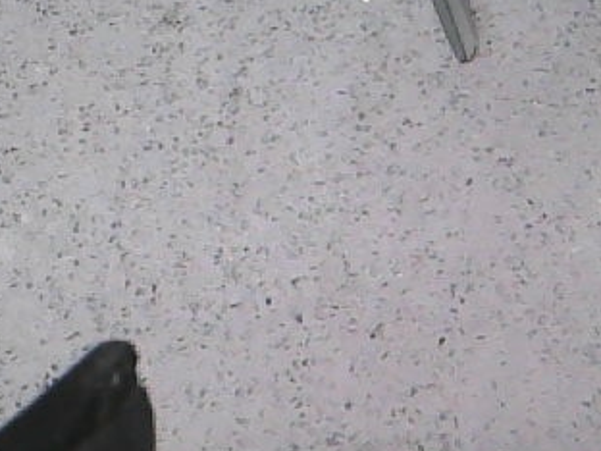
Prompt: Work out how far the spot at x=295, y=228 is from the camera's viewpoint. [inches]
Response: 11.3 in

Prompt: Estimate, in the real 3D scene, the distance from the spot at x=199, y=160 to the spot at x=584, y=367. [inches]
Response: 5.1 in

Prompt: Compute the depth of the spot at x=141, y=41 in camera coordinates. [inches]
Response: 12.3 in

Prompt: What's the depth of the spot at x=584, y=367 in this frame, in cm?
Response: 27.2 cm

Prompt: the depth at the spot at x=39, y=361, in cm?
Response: 26.7 cm

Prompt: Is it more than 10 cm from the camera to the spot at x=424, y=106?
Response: Yes

